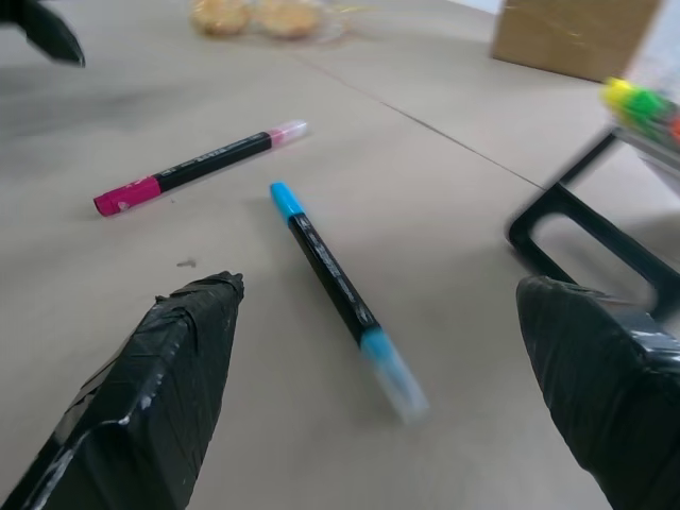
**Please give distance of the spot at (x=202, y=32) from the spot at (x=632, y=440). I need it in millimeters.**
530 mm

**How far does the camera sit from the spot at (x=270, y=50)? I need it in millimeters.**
435 mm

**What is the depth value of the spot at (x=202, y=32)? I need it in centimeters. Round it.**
47 cm

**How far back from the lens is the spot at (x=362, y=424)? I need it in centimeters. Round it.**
14 cm

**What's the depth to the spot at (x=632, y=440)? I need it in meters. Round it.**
0.06 m

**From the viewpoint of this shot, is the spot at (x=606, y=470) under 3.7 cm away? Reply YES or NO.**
NO

